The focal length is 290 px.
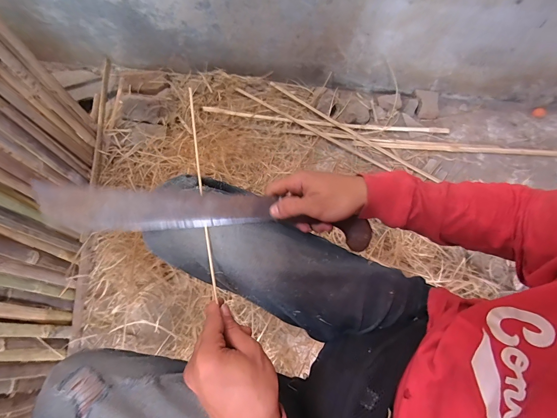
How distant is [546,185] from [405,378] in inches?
38.40

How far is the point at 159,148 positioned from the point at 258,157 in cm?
32.5

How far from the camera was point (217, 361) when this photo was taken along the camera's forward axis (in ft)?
0.906

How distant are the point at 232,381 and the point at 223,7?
1.071 meters

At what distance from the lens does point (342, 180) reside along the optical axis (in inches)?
14.70

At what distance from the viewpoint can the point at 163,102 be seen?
1.081m

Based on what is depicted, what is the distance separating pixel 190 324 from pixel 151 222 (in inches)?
20.20

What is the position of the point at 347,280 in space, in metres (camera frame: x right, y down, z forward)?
(0.091, 0.094, 0.384)

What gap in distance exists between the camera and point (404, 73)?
1045mm

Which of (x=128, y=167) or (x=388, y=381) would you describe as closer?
(x=388, y=381)

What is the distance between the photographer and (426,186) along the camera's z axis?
1.266ft

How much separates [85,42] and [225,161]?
0.827m

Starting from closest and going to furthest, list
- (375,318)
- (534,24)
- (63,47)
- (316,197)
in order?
1. (316,197)
2. (375,318)
3. (534,24)
4. (63,47)

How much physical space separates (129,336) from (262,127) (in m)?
0.764

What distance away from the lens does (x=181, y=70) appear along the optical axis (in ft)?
4.026

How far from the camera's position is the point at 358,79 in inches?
43.20

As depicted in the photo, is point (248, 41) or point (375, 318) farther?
point (248, 41)

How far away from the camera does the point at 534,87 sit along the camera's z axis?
101.6 centimetres

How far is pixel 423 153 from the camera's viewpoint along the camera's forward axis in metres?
1.008

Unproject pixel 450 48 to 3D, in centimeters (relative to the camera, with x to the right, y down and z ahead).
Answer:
(56.4, -52.6, 95.7)

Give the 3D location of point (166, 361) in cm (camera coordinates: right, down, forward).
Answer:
(-15.6, 21.2, 40.7)

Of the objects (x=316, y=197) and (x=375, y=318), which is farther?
(x=375, y=318)

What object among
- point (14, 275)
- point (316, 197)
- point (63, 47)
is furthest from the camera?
point (63, 47)
